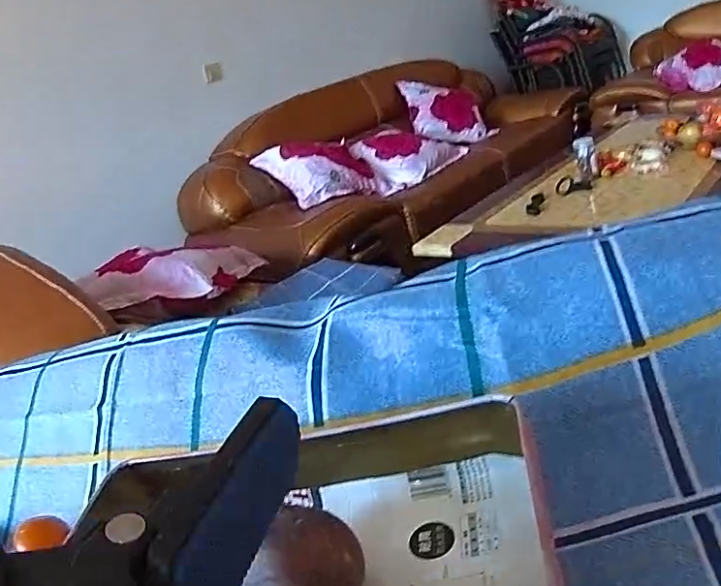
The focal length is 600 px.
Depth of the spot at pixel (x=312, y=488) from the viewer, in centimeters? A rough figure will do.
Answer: 27 cm
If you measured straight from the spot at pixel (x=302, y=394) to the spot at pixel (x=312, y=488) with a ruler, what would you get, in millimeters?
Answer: 52 mm
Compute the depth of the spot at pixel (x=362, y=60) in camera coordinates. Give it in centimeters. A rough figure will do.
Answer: 324 cm
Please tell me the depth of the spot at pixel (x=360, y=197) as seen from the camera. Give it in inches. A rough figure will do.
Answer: 86 in
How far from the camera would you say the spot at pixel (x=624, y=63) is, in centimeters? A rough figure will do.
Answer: 356 cm
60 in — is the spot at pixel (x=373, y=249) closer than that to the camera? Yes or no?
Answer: no
